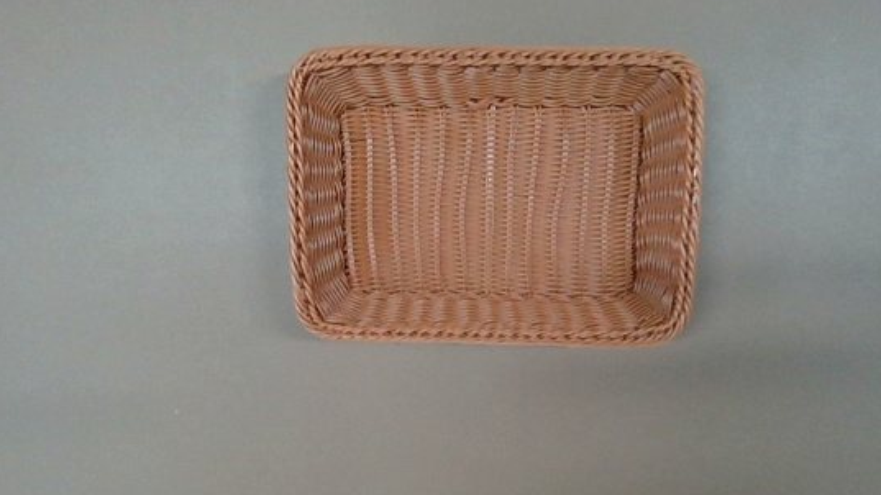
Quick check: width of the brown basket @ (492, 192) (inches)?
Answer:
13.5 in
